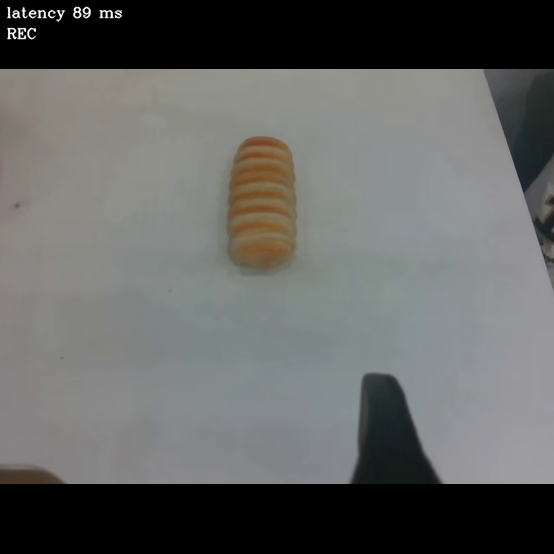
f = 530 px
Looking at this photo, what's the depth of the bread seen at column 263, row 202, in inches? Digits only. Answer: 18.6
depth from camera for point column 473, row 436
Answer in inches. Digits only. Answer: 16.5
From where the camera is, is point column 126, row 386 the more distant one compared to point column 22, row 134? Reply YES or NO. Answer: NO.
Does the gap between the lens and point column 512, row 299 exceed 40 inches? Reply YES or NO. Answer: NO.
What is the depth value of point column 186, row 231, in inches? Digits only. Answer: 19.7
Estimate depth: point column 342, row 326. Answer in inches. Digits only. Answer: 18.1
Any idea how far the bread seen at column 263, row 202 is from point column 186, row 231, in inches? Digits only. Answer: 3.3
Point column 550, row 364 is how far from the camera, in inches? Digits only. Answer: 17.9
